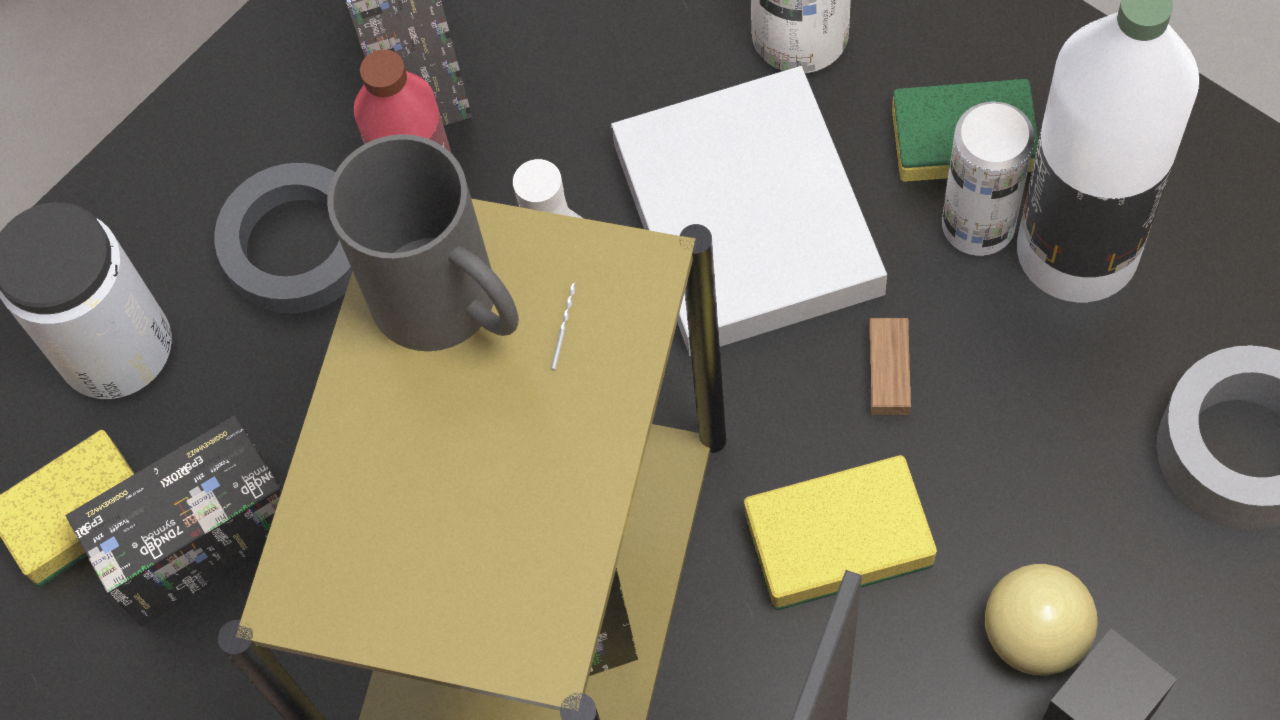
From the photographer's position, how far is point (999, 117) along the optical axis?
1.384 m

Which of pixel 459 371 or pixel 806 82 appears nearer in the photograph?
pixel 459 371

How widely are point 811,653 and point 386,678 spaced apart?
0.936 ft

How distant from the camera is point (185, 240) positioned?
1.540 meters

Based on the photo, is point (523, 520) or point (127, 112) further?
point (127, 112)

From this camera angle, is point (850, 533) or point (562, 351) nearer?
point (562, 351)

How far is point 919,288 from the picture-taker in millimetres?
1484

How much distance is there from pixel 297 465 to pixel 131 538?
283mm

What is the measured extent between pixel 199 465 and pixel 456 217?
40.9 centimetres

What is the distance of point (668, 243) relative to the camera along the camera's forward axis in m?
1.167

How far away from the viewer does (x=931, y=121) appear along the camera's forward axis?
4.952 ft

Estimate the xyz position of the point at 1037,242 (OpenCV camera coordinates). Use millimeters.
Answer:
(276, -82, 1431)

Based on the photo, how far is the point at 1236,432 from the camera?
4.672 feet

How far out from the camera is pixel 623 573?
1402mm

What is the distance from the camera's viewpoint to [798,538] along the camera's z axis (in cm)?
138.0

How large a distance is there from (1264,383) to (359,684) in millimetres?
647

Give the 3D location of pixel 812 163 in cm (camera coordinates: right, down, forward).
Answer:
(12.5, -14.2, 149.3)
